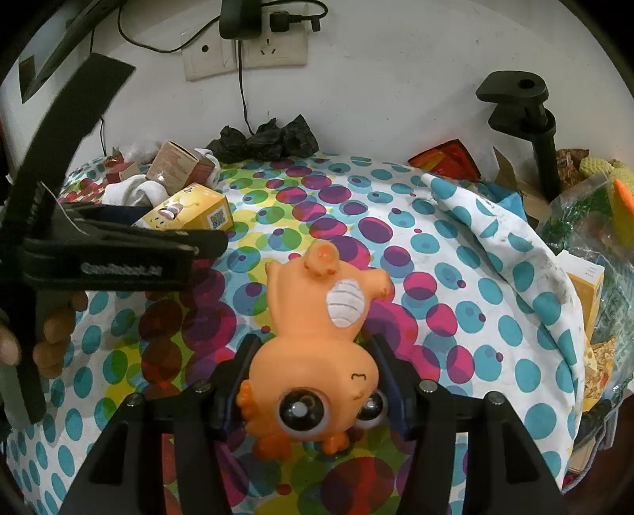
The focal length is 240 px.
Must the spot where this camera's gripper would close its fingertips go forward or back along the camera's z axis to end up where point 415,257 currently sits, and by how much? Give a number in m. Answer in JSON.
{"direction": "forward", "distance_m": 0.037}

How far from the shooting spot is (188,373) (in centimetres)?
11.3

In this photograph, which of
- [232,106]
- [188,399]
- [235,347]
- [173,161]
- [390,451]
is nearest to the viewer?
[188,399]

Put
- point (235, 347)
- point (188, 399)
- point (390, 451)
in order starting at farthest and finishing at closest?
point (235, 347)
point (390, 451)
point (188, 399)

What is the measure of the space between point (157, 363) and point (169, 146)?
0.17 metres

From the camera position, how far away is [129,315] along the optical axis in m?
0.14

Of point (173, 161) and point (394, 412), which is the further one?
point (173, 161)

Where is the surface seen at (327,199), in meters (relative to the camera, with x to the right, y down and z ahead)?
(0.013, -0.066, 0.210)

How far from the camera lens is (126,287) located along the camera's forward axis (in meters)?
0.08

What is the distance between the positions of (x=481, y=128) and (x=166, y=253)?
326 mm

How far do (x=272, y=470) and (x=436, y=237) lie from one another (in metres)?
0.20

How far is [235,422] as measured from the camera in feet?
0.22

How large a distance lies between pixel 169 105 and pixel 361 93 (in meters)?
0.28

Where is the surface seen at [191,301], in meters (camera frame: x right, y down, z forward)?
(-0.079, 0.018, 0.144)

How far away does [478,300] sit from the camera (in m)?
0.14

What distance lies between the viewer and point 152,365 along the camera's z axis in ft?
0.37

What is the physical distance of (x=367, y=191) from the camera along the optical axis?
0.724ft

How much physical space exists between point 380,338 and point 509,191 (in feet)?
0.82

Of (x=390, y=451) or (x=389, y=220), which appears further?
(x=389, y=220)

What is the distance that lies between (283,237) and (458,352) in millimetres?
143

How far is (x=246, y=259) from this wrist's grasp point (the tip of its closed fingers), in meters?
0.08

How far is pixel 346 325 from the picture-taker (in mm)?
91

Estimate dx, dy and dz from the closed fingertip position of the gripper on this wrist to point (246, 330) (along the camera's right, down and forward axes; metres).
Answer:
(-0.039, -0.004, 0.003)

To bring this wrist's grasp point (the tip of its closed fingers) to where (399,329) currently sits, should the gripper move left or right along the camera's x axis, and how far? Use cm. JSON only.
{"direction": "right", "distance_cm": 4.8}

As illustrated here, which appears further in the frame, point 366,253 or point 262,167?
point 262,167

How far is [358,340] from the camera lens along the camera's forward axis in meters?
0.13

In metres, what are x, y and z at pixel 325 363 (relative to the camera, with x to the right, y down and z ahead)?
(0.004, 0.029, 0.075)
